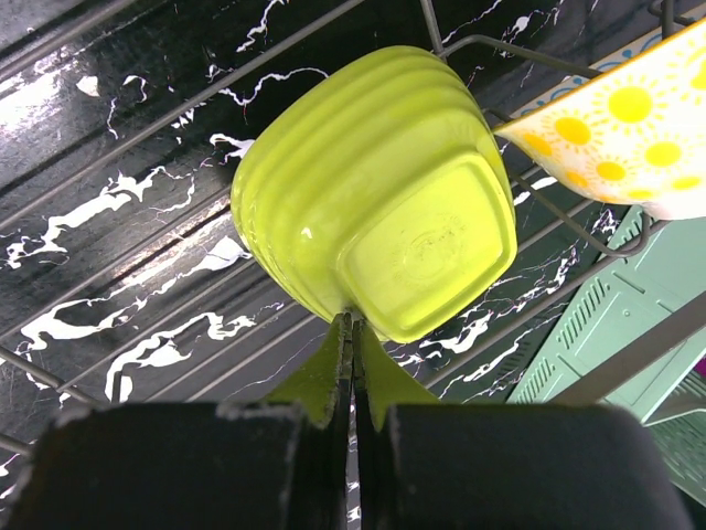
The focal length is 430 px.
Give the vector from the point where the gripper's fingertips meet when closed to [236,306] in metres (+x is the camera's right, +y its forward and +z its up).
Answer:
(-0.057, 0.061, 0.002)

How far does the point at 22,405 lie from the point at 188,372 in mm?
71

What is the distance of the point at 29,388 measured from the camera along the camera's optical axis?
0.620 ft

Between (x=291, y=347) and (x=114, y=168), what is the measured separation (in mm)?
128

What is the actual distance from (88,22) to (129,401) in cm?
17.4

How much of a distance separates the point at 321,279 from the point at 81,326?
12.1cm

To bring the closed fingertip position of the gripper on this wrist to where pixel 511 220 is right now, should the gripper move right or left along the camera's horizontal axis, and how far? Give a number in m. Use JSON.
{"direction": "right", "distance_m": 0.053}

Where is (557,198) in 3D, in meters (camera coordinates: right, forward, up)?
(0.123, 0.264, 0.044)

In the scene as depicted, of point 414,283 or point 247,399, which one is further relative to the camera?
point 247,399

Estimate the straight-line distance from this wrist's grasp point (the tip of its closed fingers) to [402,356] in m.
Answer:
0.148

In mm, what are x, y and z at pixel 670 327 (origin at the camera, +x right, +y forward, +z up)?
(115, 157, -21)

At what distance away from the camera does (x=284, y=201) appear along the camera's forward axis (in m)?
0.129

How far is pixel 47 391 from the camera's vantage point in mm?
194

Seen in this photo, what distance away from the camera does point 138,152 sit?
0.155 meters

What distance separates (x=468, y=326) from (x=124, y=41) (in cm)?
25.0

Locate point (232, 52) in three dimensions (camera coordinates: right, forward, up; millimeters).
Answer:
(-43, 149, 75)

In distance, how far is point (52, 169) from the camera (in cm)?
14.6

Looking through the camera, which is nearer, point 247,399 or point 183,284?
point 183,284

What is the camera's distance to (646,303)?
0.291 metres

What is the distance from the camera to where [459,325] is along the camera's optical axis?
296mm

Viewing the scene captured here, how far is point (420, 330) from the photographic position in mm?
152

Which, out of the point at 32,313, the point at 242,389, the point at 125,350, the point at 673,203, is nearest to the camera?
the point at 673,203

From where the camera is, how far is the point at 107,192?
0.157 meters

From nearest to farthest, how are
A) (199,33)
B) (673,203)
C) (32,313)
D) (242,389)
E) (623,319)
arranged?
(673,203)
(199,33)
(32,313)
(242,389)
(623,319)

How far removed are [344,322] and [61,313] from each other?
0.410 feet

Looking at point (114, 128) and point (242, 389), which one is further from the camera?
point (242, 389)

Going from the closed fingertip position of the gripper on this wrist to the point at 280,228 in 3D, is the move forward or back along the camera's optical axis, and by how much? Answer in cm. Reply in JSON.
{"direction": "back", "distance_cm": 1.9}
